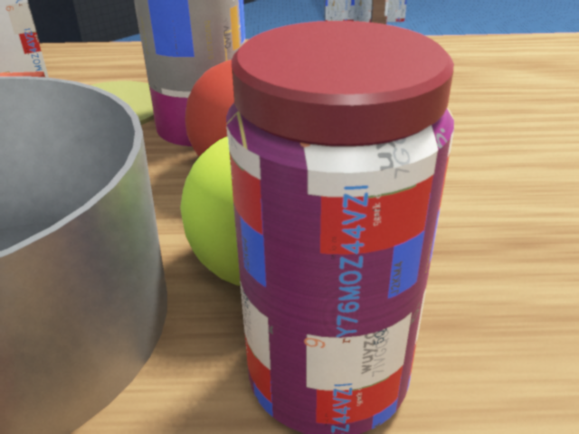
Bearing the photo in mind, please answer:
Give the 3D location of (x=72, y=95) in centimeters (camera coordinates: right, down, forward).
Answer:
(-11.1, -6.3, 28.8)

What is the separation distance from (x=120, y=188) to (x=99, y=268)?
0.100 feet

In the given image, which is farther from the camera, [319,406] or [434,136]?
[319,406]

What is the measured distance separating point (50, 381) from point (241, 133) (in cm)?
12.3

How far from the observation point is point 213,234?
10.10 inches

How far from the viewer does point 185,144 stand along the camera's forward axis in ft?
1.396

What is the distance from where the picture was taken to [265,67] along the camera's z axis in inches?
6.16

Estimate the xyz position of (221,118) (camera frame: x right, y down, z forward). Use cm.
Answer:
(-4.1, -5.9, 33.8)

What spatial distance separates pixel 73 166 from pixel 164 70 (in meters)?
0.114

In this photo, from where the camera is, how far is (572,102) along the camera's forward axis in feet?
1.575

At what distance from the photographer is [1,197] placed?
327 millimetres

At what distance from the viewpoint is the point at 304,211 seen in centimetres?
15.8

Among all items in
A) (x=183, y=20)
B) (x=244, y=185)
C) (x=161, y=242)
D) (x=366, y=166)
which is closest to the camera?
(x=366, y=166)

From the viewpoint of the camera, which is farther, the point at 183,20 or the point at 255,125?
the point at 183,20

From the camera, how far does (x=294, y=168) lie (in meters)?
0.151

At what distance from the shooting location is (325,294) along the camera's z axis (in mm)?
175

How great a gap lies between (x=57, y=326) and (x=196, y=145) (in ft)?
0.591

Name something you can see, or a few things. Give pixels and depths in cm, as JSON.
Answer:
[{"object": "jar", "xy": [336, 213], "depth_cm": 15.7}]
